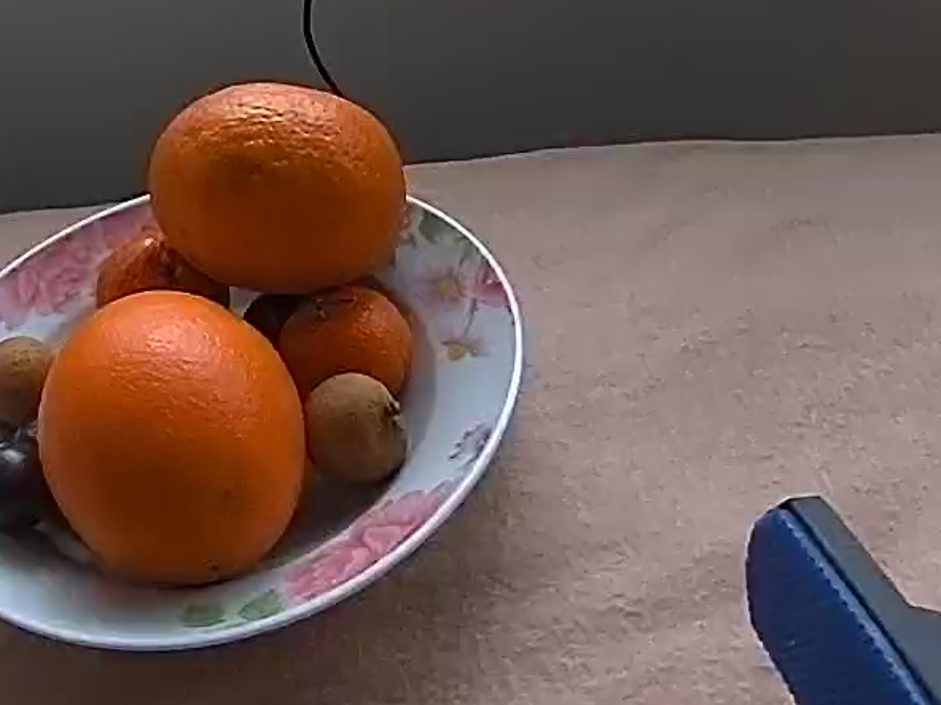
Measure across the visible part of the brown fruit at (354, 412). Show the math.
Actual size ~ 2.7 cm
Opposite edges: (350, 373), (361, 481)
Size in pixels = sqrt((361 - 350)**2 + (481 - 373)**2) = 109 px
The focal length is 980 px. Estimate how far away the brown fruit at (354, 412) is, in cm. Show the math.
Distance from the camera = focal length * actual size / size in pixels = 980 * 2.7 / 109 = 24.3 cm
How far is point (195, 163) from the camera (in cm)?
25.7
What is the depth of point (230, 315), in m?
0.235
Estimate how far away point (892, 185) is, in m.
0.324
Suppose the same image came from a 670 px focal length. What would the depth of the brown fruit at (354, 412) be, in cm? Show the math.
Distance from the camera = focal length * actual size / size in pixels = 670 * 2.7 / 109 = 16.6 cm
